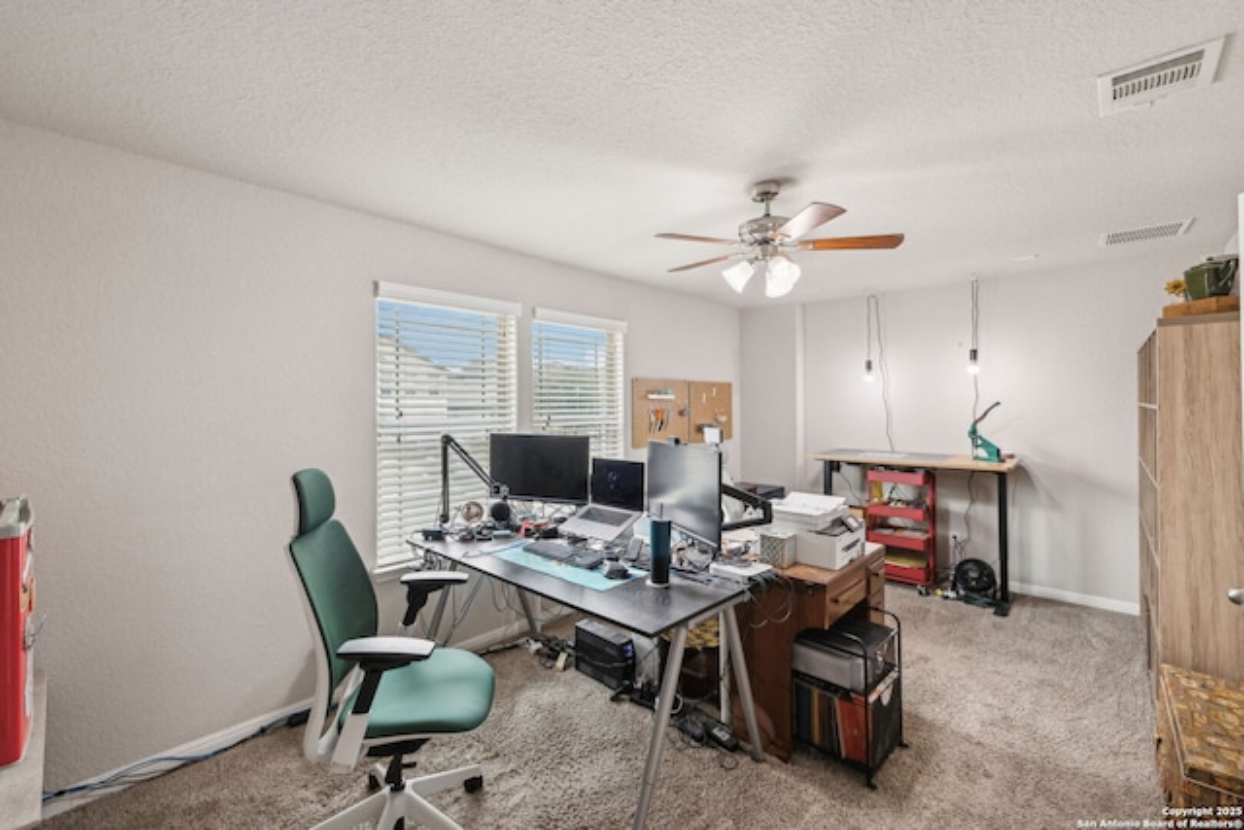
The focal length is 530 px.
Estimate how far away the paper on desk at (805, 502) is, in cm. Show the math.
Opposite edges: (773, 501), (846, 508)
Physical size ≈ 33.0 cm
Size in pixels = √((846 − 773)² + (508 − 501)²) = 73 px
Depth = focal length × physical size ÷ size in pixels = 530 × 33.0 ÷ 73 = 239.6 cm
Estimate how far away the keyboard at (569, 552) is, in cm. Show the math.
Opposite edges: (529, 542), (604, 562)
Physical size ≈ 36.1 cm
Size in pixels = √((604 − 529)² + (562 − 542)²) = 78 px
Depth = focal length × physical size ÷ size in pixels = 530 × 36.1 ÷ 78 = 245.3 cm
